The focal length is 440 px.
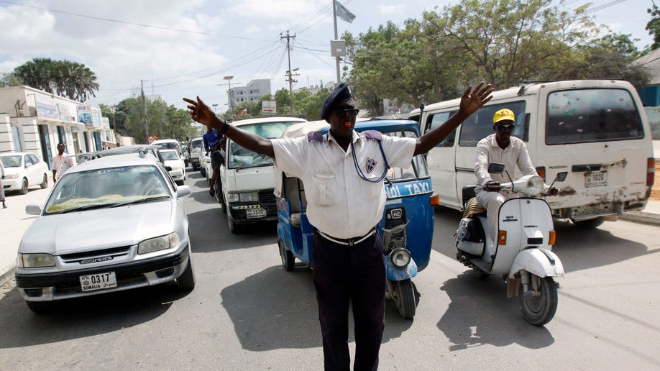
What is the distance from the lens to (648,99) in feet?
106

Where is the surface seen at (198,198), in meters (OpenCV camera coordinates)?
(-4.25, 0.41, 14.07)

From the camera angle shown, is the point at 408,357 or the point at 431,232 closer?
the point at 408,357

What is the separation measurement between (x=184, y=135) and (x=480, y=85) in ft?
262

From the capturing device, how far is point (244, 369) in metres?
3.33

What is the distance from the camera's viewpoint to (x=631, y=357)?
10.5ft

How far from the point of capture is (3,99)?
84.5ft

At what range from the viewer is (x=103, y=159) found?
671cm

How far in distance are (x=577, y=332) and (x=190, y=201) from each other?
1157 centimetres

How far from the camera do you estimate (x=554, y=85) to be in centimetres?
585

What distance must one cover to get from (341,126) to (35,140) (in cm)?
2879

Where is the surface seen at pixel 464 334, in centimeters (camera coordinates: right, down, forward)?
(113, 126, 370)

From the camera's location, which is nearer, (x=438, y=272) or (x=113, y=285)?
(x=113, y=285)

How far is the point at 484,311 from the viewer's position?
4.14 meters

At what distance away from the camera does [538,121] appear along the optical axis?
583 centimetres

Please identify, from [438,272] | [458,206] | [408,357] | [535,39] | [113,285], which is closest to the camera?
[408,357]

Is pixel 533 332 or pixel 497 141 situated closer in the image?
pixel 533 332

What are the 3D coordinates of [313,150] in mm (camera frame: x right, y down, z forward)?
(-91, -197, 2461)

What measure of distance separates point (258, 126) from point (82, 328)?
510cm

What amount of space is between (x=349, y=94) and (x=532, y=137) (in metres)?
4.28

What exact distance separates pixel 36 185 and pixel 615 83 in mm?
21834

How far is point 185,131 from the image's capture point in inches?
2948

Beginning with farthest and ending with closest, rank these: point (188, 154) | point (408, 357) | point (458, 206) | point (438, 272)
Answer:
point (188, 154) > point (458, 206) > point (438, 272) > point (408, 357)
